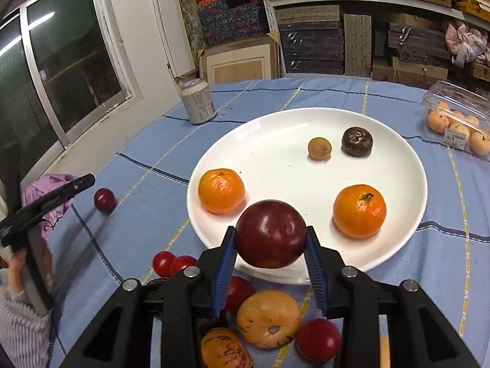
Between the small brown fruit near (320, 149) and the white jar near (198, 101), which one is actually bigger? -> The white jar.
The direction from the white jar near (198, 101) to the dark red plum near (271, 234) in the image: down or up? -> Down.
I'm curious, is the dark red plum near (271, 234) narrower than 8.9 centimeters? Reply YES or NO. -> YES.
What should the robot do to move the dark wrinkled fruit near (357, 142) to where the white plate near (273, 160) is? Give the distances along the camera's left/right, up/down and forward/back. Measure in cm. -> Left: 10.3 centimeters, down: 2.1 centimeters, forward: 3.5 centimeters.
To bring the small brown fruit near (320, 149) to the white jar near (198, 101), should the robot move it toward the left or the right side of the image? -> Left.
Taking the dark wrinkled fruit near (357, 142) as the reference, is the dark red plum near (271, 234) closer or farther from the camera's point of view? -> Closer.
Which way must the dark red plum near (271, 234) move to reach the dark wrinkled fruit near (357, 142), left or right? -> Right.
